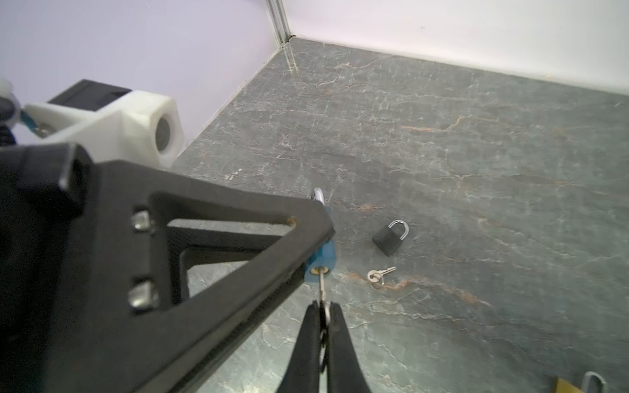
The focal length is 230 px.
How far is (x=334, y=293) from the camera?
310mm

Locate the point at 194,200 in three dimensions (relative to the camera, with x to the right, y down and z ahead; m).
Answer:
(-0.042, 0.001, 0.081)

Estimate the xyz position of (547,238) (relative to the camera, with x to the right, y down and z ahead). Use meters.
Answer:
(0.301, 0.050, 0.284)

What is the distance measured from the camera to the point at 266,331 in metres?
0.309

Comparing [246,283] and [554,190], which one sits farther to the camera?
[554,190]

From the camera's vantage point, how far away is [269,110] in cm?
51.6

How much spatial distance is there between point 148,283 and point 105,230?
0.018 meters

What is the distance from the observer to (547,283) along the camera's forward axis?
0.264 metres

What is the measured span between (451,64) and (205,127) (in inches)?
22.10

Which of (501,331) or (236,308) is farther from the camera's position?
(501,331)

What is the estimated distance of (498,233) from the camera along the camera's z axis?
29.9 centimetres

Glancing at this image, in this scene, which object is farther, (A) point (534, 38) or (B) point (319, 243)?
(A) point (534, 38)

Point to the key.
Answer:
(322, 284)

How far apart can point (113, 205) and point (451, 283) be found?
1.095 feet

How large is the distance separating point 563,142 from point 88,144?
54.2 cm

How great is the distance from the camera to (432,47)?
0.486 m

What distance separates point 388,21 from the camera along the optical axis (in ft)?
1.651

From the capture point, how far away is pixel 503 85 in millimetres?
409
